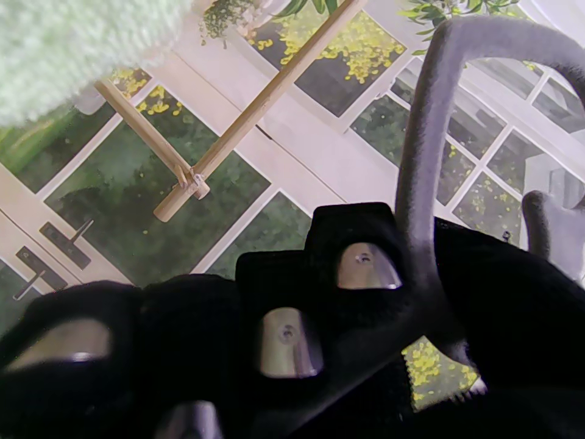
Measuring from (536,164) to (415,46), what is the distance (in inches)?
9.94

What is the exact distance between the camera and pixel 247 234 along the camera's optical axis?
435 millimetres

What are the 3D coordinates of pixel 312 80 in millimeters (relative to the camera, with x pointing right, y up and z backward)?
(28, 195, -468)

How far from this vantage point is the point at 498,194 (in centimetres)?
48.3

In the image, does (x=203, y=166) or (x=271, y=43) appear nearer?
(x=203, y=166)

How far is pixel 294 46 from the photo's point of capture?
18.76 inches

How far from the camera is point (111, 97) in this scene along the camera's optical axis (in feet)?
0.993

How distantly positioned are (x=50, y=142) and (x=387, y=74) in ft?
1.534

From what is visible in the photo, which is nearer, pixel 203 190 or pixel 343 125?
pixel 203 190

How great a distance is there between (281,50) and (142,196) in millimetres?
277

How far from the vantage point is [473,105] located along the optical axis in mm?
516

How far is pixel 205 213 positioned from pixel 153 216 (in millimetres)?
64

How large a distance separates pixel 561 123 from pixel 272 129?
44.8 centimetres

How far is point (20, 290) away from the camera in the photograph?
0.402 metres

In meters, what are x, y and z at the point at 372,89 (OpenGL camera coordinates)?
(0.113, 0.184, -0.477)

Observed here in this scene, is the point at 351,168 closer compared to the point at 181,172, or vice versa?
the point at 181,172

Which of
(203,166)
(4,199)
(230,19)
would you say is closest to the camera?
(203,166)

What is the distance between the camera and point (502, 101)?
20.60 inches

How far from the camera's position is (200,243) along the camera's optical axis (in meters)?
0.427

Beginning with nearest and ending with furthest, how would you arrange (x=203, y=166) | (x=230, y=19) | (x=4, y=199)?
(x=203, y=166) < (x=4, y=199) < (x=230, y=19)

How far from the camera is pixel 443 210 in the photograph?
0.473 metres

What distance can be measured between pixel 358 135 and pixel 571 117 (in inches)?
13.79

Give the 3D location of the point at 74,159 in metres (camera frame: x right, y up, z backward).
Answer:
(-0.279, 0.077, -0.419)
